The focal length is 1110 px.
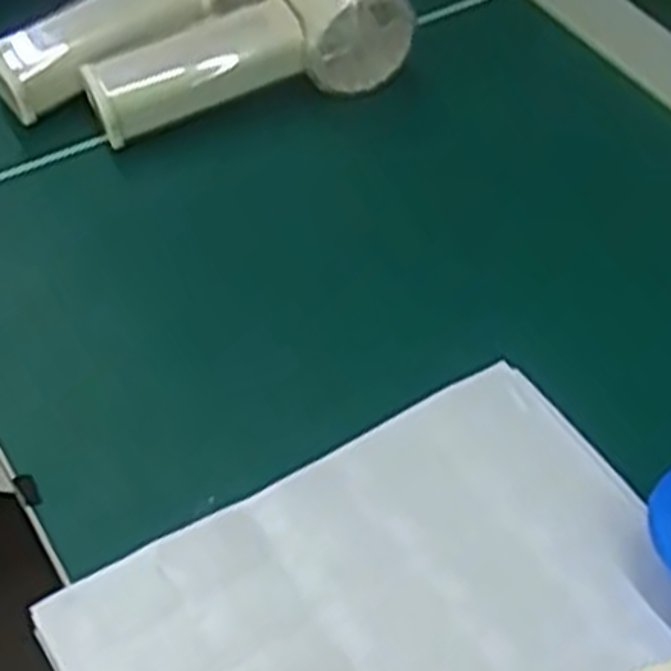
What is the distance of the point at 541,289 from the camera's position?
62.1 centimetres

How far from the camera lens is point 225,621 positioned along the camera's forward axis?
36.4cm

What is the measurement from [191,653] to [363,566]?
0.209 feet

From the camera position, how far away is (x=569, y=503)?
383 mm

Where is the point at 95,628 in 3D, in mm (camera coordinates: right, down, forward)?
(-79, 96, 359)

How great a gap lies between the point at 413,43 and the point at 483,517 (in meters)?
0.271

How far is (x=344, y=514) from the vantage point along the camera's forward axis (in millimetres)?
383

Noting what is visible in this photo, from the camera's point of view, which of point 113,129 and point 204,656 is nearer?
point 204,656

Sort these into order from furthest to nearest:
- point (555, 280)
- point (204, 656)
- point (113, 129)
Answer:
point (555, 280)
point (113, 129)
point (204, 656)

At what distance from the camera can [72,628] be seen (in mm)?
360

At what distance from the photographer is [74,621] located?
362 millimetres

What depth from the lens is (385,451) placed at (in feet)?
1.306

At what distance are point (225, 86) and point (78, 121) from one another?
0.075m

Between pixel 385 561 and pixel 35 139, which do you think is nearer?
pixel 385 561

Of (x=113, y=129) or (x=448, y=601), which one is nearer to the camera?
(x=448, y=601)

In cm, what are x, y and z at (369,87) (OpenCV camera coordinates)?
(1.6, -11.9, 54.7)

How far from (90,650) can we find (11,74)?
0.287 m

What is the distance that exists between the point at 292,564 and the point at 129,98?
0.238 metres

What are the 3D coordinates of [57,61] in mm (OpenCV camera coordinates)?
(-131, -129, 531)

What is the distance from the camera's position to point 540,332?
62.4 cm

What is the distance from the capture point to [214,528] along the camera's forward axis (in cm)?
38.4

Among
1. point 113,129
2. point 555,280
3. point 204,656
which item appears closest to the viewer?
point 204,656

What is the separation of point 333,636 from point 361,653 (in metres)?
0.010
